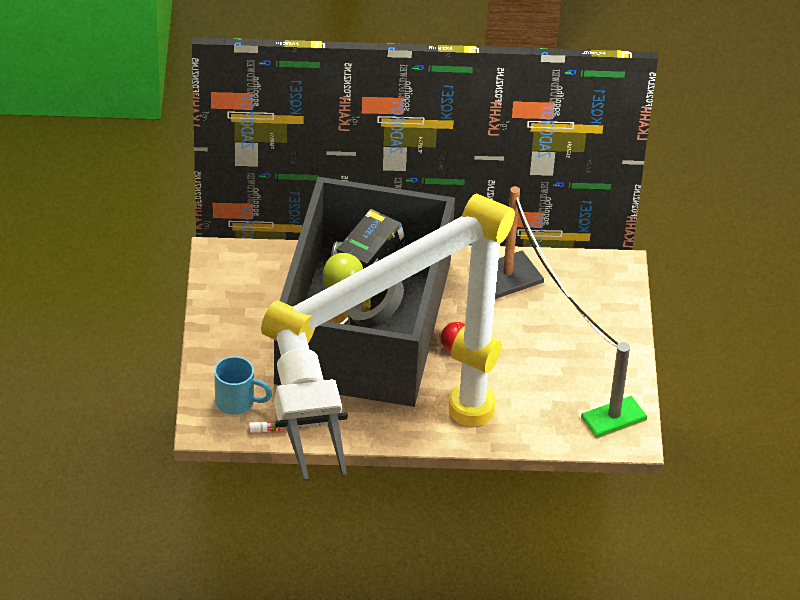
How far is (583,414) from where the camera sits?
4916 mm

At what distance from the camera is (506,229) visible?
4597mm

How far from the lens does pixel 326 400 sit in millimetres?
4431

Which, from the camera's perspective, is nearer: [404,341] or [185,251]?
[404,341]

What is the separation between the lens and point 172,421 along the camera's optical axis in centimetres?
589.7

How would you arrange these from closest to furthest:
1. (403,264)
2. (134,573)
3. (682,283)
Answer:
(403,264) < (134,573) < (682,283)

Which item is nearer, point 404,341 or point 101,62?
point 404,341

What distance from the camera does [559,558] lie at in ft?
18.593

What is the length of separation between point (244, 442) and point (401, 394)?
0.297 metres

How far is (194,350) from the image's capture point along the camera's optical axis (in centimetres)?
501.2

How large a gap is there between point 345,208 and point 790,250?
1.578 metres

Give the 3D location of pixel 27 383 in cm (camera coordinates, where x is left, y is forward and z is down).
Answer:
(81.1, 596.0, 18.2)

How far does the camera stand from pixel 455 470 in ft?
19.120

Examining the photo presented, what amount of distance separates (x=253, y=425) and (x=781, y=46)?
8.188 feet

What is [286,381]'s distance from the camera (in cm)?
445.4

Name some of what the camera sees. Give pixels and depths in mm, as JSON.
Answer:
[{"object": "battery", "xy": [263, 427], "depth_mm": 4864}]

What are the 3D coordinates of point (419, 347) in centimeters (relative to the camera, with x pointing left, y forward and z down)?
(-3.5, 484.6, 8.4)

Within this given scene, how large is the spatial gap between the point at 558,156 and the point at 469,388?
73.0 centimetres
